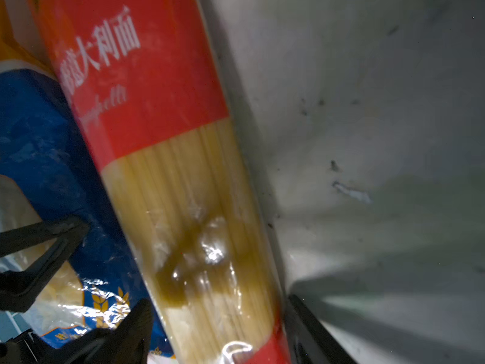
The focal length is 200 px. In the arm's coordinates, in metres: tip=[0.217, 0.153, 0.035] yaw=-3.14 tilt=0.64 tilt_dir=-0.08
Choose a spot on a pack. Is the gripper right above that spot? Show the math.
Pack: at (170, 126)
Spot straight below the gripper: (212, 307)
Error right in the picture ≈ -0.014 m
Error up in the picture ≈ 0.075 m
Picture right, in the arm's axes = (cos(yaw), sin(yaw)) = (cos(-3.14), sin(-3.14)) = (-1.000, -0.002)
Picture up, in the arm's axes = (-sin(yaw), cos(yaw)) = (0.002, -1.000)
Move = error right * picture right + error up * picture up = -0.014 * (-1.000, -0.002) + 0.075 * (0.002, -1.000) = (0.014, -0.075) m
New position = tip + move = (0.217, 0.153) + (0.014, -0.075) = (0.231, 0.078) m
Distance to move = sqrt(0.014^2 + (-0.075)^2) = 0.076 m
Lined up (within 0.02 m)? 0.076 >= 0.02, so no
